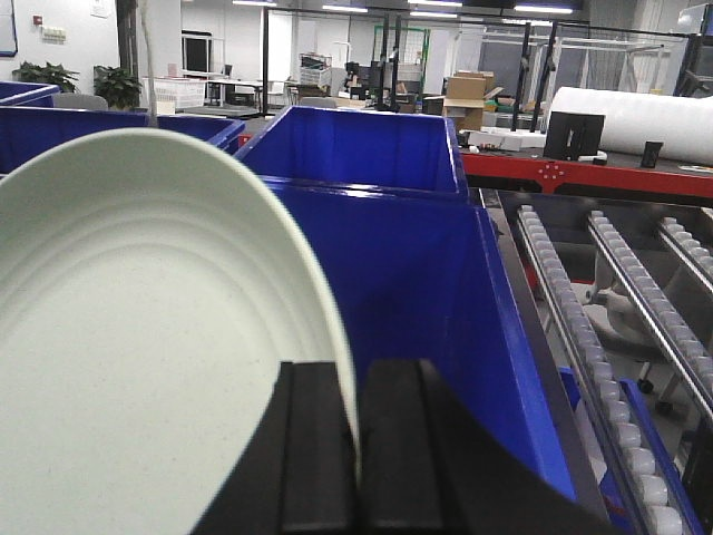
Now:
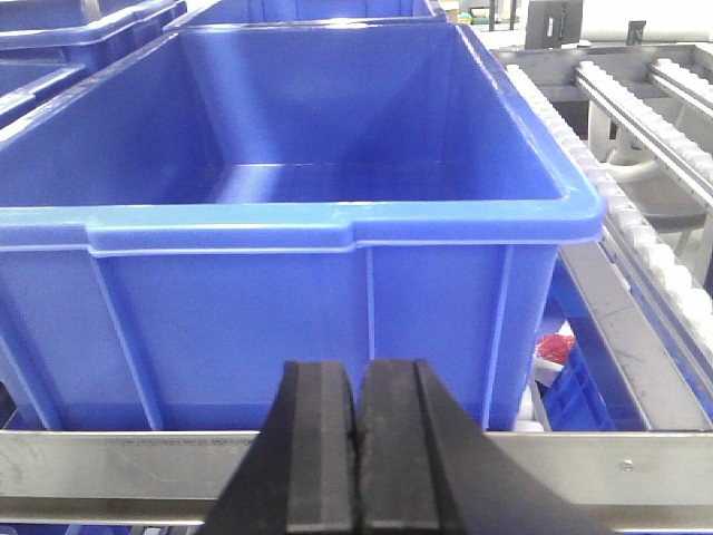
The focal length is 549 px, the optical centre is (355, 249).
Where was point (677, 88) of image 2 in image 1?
[679, 249]
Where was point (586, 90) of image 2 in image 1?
[594, 239]
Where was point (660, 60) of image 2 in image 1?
[666, 219]
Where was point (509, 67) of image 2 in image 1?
[523, 208]
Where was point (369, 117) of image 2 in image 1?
[387, 272]
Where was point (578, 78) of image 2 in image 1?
[588, 226]
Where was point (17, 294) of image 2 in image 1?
hidden
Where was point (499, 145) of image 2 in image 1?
[498, 374]
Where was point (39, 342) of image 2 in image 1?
out of view
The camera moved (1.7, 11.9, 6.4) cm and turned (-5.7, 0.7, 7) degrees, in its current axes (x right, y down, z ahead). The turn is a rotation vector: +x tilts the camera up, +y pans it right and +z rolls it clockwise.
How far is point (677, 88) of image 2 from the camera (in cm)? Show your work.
Match in image 1: (679, 249)
Lens distortion: small
Corrected for the turn = (679, 249) rotated by (5.7, -0.7, -7) degrees = (667, 155)
Shift in y = 155 − 88 = 67 px
Pixels from centre = 155 − 249 = -94 px
Depth = (focal length × move down − pixels from centre × move ahead) / shift = (549 × 11.9 − (-94) × 6.4) / 67 = (6533.1 − (-601.6)) / 67 = 7134.7 / 67 = 106.5 cm
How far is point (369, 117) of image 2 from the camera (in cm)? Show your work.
Match in image 1: (387, 272)
Lens distortion: small
Corrected for the turn = (387, 272) rotated by (5.7, -0.7, -7) degrees = (380, 214)
Shift in y = 214 − 117 = 97 px
Pixels from centre = 214 − 249 = -35 px
Depth = (focal length × move down − pixels from centre × move ahead) / shift = (549 × 11.9 − (-35) × 6.4) / 97 = (6533.1 − (-224)) / 97 = 6757.1 / 97 = 69.7 cm
